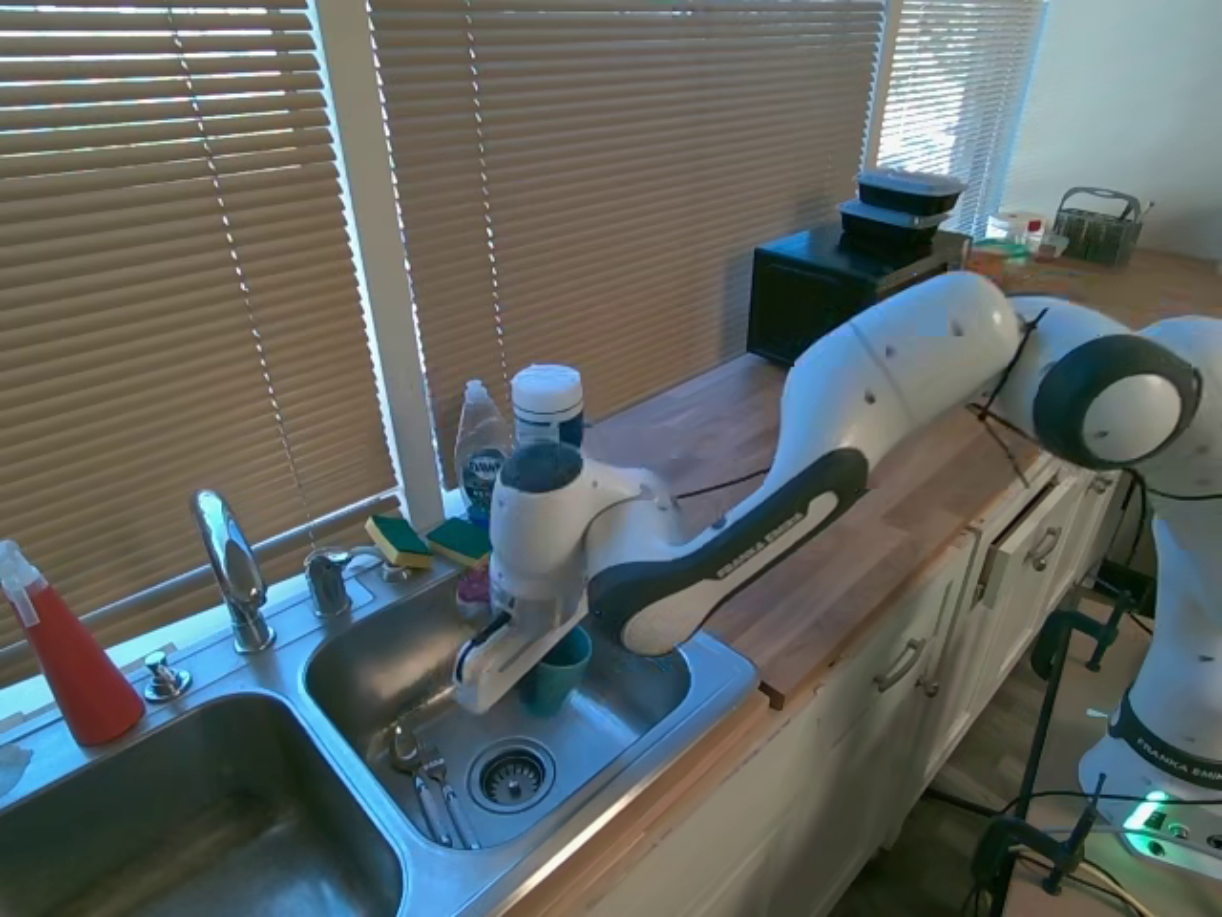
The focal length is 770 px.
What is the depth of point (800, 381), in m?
0.631
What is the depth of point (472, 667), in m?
0.712
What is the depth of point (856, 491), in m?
0.610
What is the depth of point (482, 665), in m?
0.708
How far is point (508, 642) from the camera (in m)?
0.727
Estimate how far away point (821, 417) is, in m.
0.606
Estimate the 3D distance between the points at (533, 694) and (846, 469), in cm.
45.0
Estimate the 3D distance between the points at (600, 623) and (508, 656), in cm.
14.9
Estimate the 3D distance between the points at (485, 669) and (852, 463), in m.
0.375
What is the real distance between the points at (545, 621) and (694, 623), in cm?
16.2
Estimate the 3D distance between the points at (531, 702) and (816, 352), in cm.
49.5
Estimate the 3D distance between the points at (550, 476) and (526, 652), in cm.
21.7
